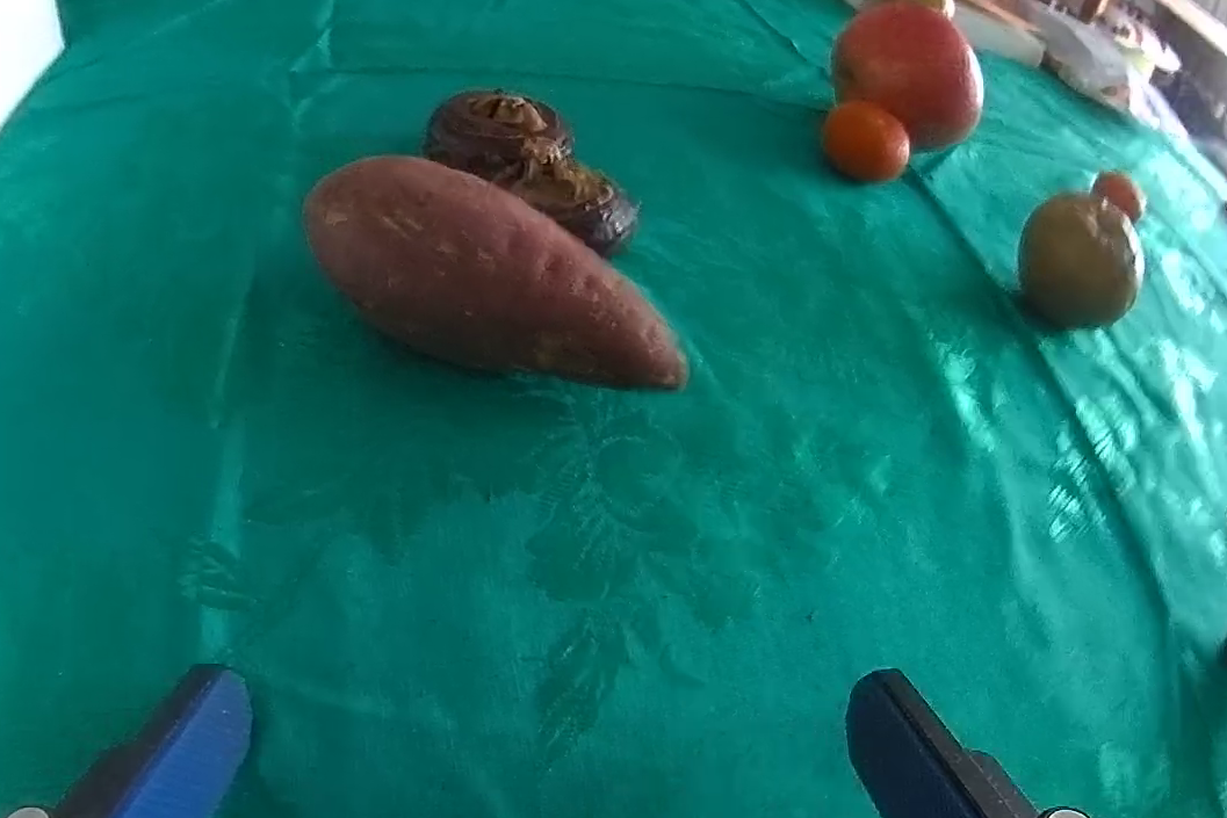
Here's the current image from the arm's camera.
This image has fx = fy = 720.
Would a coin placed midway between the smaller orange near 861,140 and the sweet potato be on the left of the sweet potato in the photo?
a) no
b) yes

a) no

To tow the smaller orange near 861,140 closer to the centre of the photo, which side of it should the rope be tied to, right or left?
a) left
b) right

a) left

